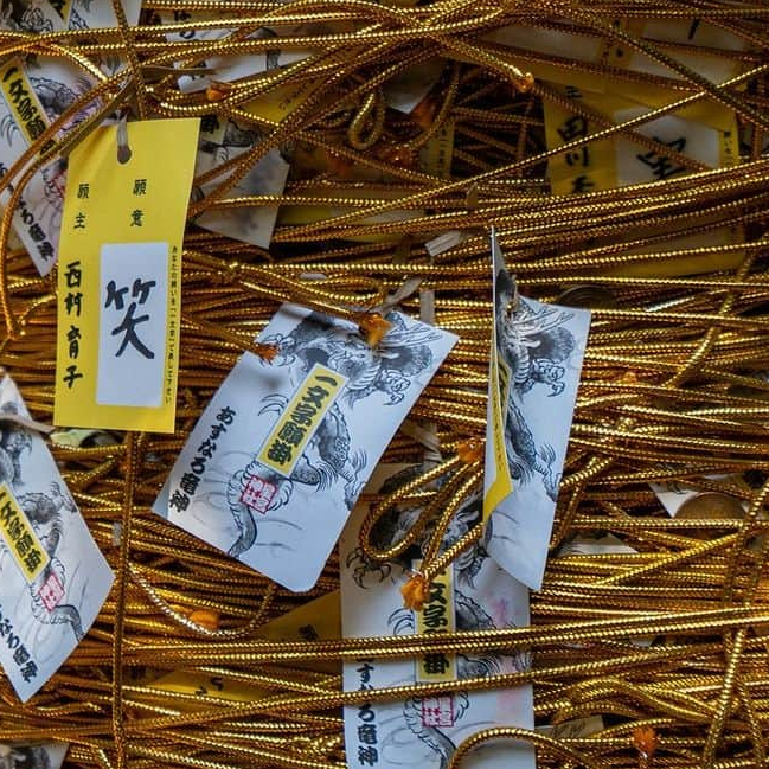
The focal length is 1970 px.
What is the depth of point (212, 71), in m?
0.59
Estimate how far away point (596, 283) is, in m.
0.60
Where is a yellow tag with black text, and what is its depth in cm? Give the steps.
Pixel: (122, 275)
Endpoints: (109, 427), (138, 122)
Apparent span = sqrt((138 - 109)**2 + (427 - 122)**2) = 306 px
Actual span ~ 9.0 cm
Distance = focal length * actual span / apparent span = 1970 * 9.0 / 306 = 57.9 cm
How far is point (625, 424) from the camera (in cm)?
58.2
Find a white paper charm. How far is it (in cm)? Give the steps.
Pixel: (530, 421)
Endpoints: (493, 235), (521, 580)
Apparent span = sqrt((521 - 493)**2 + (580 - 235)**2) = 346 px
Actual span ~ 10.0 cm
Distance = focal length * actual span / apparent span = 1970 * 10.0 / 346 = 56.9 cm
